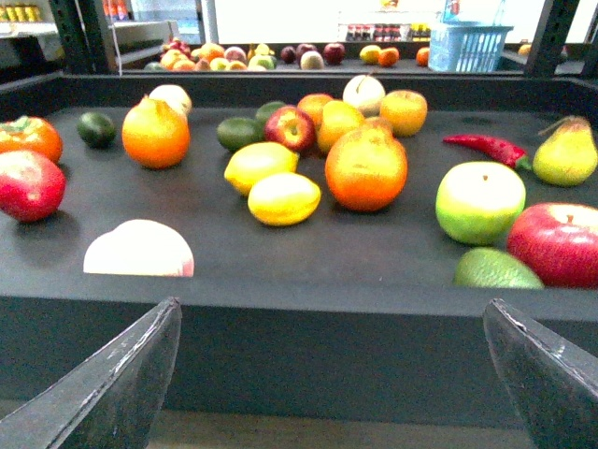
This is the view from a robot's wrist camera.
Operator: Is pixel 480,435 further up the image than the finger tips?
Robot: no
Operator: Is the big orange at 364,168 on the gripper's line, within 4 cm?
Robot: no
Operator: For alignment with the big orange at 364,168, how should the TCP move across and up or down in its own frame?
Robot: 6.1 cm to the right, then 7.4 cm down
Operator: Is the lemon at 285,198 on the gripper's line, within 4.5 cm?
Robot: no
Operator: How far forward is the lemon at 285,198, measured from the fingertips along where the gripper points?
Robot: approximately 28.2 cm
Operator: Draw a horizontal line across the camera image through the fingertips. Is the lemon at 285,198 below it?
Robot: no
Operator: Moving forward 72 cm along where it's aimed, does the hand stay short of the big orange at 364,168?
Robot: no
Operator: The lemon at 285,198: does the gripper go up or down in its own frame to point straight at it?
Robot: down
